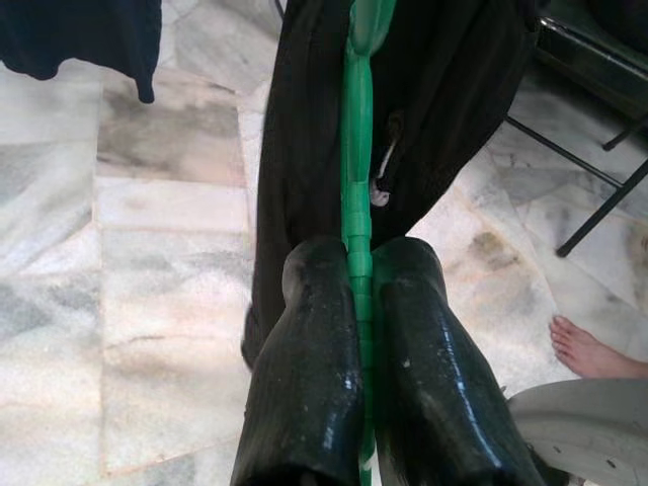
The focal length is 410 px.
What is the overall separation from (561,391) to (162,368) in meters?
0.592

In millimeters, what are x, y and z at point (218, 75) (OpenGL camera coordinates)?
(-264, 419, -1002)

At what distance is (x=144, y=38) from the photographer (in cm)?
78.3

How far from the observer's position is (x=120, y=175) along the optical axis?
83.2 centimetres

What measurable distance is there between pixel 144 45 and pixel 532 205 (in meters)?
0.928

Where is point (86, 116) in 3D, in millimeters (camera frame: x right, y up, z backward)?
(-524, 280, -886)

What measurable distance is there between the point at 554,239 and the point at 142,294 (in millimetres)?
901

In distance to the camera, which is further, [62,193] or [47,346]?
[62,193]

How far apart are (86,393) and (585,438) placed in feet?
2.224

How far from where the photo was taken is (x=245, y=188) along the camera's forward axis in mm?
867

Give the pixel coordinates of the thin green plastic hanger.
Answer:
(355, 181)

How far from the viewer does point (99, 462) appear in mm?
606

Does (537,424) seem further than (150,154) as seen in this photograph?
No

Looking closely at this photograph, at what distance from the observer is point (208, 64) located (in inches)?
39.98

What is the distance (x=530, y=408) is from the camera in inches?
12.95

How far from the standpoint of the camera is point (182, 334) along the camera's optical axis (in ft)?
2.329

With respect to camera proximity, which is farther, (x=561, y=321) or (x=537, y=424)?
(x=561, y=321)

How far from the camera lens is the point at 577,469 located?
1.013ft
